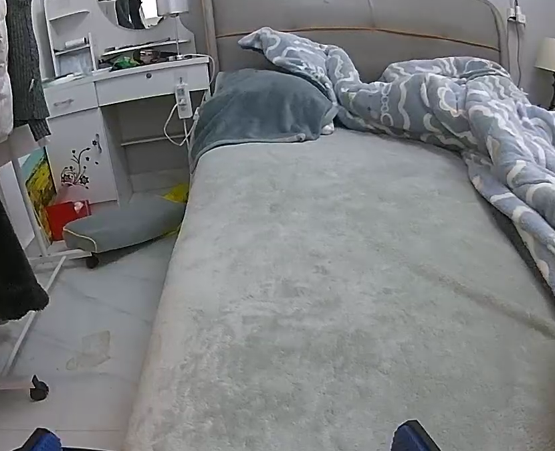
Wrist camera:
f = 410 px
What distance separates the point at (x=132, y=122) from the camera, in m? 1.860
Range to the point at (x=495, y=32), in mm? 1804
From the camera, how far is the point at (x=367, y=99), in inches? 44.9
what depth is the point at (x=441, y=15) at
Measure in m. 1.763
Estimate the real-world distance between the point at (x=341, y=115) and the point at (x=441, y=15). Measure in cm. 111.4
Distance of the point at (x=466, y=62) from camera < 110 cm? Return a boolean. False
